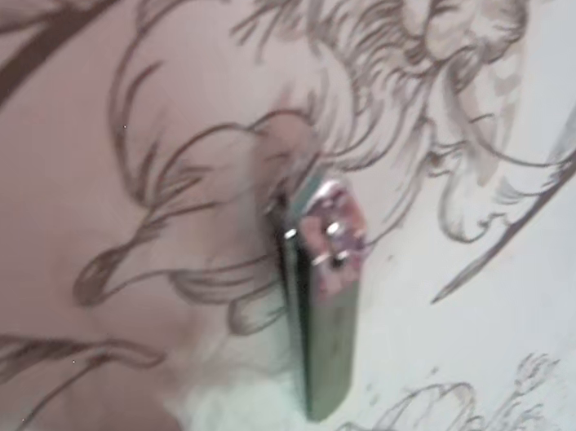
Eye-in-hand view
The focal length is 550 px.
* **width of the small clipper in scene:** 1.3 cm.
